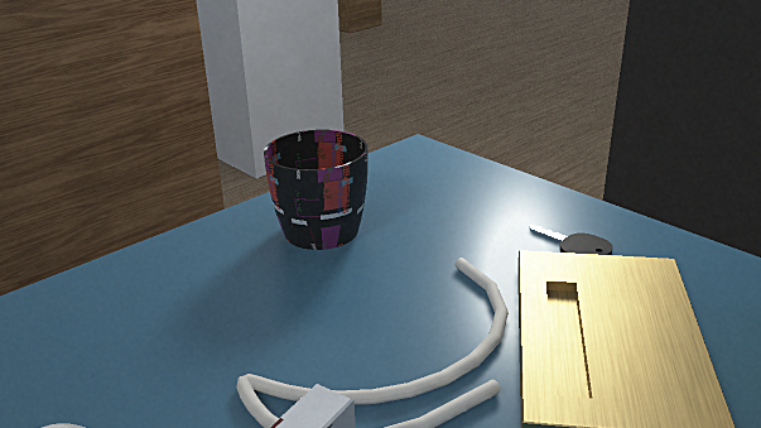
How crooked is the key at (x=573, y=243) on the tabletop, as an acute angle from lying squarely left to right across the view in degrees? 44
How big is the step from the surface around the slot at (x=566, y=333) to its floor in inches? 0.2
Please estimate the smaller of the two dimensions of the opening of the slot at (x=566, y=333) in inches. 0.6
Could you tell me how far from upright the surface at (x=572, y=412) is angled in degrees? 90
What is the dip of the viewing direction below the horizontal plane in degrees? 28
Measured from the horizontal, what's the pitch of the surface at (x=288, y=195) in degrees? 85
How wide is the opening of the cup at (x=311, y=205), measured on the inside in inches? 2.2
